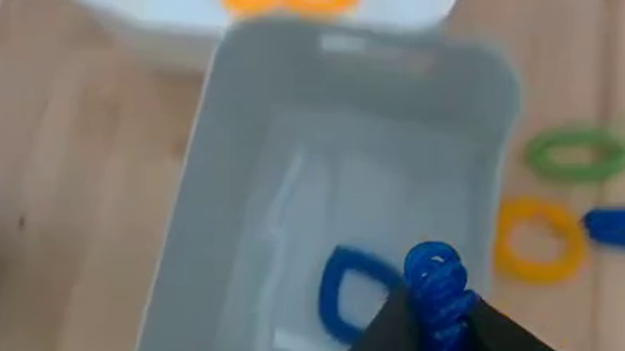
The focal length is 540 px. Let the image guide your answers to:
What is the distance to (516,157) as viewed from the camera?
1.005ft

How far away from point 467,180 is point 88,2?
0.700ft

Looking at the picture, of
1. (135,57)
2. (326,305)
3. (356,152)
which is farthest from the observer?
(135,57)

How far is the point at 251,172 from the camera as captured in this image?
0.318m

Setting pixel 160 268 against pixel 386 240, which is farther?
pixel 386 240

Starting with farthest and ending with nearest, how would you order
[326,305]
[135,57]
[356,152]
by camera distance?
[135,57] → [356,152] → [326,305]

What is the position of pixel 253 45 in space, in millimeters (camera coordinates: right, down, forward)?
(-26, -60, 262)

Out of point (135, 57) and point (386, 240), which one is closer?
point (386, 240)

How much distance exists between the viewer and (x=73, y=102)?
34.8 centimetres

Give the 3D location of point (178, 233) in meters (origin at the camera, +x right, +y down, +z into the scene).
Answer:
(-0.061, 0.027, 0.257)

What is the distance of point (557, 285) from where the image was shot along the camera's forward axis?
0.917 feet

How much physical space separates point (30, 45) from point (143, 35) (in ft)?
0.375

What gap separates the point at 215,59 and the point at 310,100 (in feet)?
0.265

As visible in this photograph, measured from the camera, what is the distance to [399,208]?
0.993ft

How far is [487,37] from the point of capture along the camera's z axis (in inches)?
13.07

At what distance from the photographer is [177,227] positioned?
255 millimetres

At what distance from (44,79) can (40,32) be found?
33 millimetres

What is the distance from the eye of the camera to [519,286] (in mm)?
282

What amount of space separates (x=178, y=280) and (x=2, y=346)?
11.8cm

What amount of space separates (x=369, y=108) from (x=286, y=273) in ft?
0.339

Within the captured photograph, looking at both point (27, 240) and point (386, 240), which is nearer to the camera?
point (386, 240)

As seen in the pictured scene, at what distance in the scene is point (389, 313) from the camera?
0.302ft

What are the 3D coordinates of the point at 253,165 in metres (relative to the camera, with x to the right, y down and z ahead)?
(-0.033, -0.005, 0.318)
